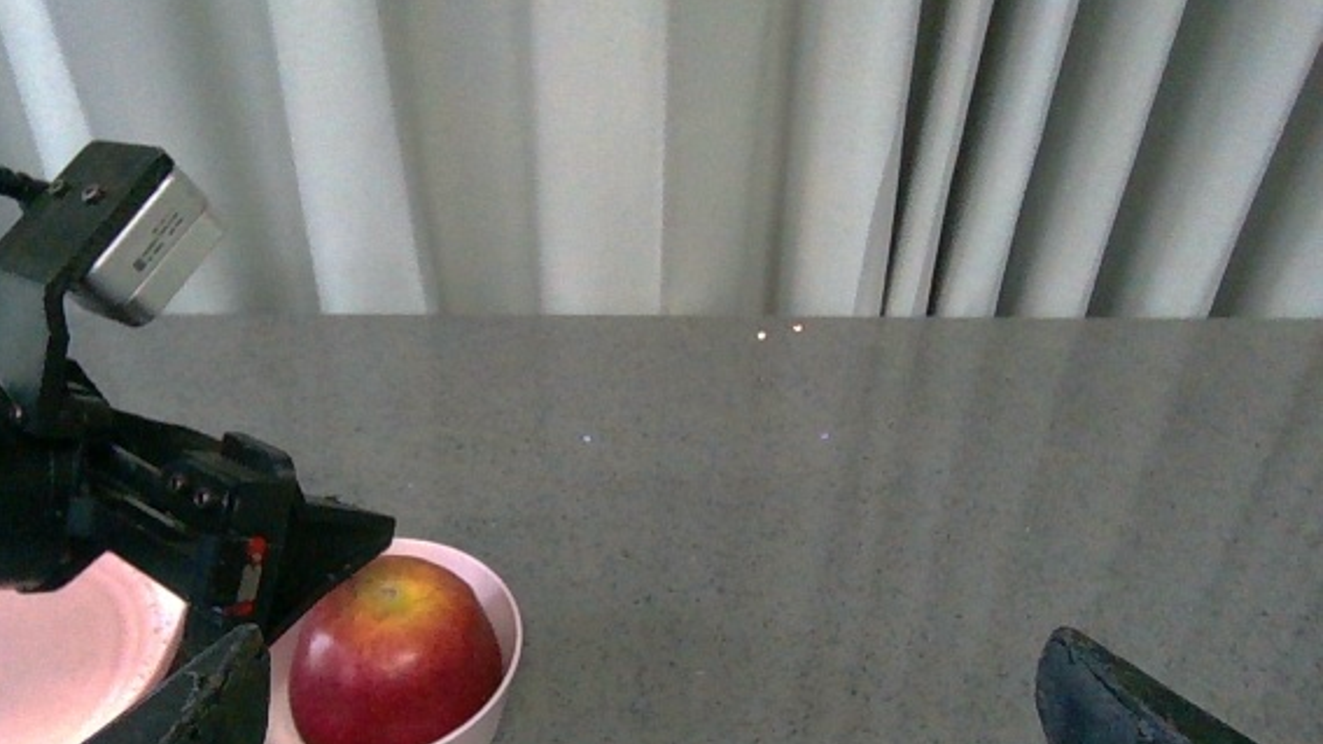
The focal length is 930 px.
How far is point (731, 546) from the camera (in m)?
0.49
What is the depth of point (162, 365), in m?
0.67
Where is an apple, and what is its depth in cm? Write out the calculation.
Pixel: (397, 661)
Endpoints: (294, 724), (477, 602)
Size in the image = sqrt((477 - 294)^2 + (724 - 602)^2) = 220 px
Physical size: about 8.5 cm
Depth = focal length * physical size / size in the image = 930 * 8.5 / 220 = 35.9 cm
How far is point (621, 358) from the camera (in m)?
0.68
